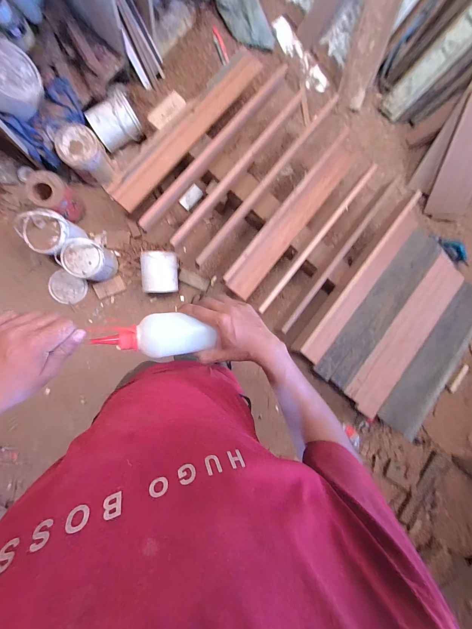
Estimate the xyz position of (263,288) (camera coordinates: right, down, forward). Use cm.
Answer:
(17.0, -16.3, 159.7)

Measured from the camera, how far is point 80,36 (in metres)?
1.238

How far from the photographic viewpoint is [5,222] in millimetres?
1406

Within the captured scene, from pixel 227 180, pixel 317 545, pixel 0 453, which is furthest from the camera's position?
pixel 0 453

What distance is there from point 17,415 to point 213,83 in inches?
81.62

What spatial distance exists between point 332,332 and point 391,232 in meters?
0.600

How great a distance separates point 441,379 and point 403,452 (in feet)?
2.003

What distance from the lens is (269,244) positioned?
1290mm

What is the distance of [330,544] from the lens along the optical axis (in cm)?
19.6

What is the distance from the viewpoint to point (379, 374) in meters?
1.487

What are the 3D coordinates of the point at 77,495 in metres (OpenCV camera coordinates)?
(-0.121, 0.138, 0.197)

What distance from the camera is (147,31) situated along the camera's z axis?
131.3cm

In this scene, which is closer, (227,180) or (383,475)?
(227,180)

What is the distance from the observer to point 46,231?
3.903 feet

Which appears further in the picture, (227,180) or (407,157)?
(407,157)

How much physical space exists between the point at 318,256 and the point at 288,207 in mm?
355

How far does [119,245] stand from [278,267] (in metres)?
0.931

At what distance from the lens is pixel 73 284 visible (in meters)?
1.408

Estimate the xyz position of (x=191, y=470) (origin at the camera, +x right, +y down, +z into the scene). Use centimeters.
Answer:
(-3.6, 12.8, 21.1)

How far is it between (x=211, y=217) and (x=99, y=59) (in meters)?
0.904

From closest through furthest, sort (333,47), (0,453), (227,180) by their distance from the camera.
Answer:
(227,180) < (0,453) < (333,47)

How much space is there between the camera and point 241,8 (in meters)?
1.506
